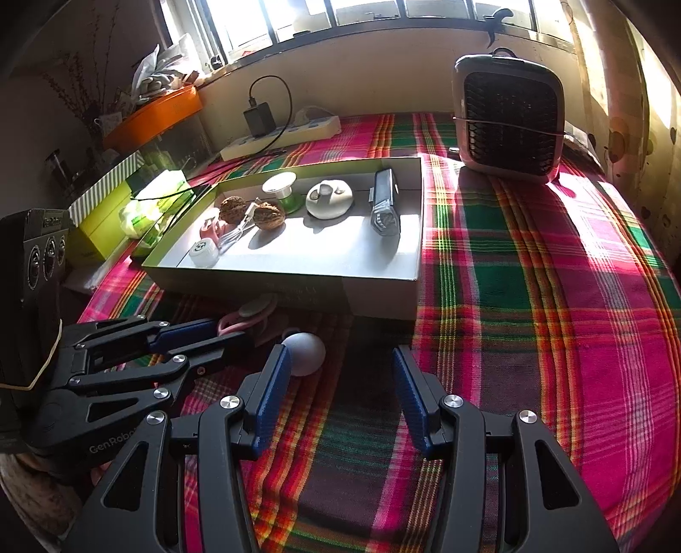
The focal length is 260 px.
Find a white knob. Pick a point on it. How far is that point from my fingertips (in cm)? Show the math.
Where the fingertips would meet: at (340, 357), depth ≈ 12.9 cm
White knob: at (303, 353), depth ≈ 12.8 cm
Ahead = object depth - fingertip depth = 12.8 - 12.9 = -0.1 cm
Right of the fingertips ≈ -1.9 cm
Down from the fingertips ≈ -0.2 cm
Total distance = √(ahead² + right² + down²) = √((-0.1)² + (-1.9)² + (-0.2)²) = 1.9 cm
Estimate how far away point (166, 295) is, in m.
0.22
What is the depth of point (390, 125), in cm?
39.7
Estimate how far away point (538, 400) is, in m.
0.10
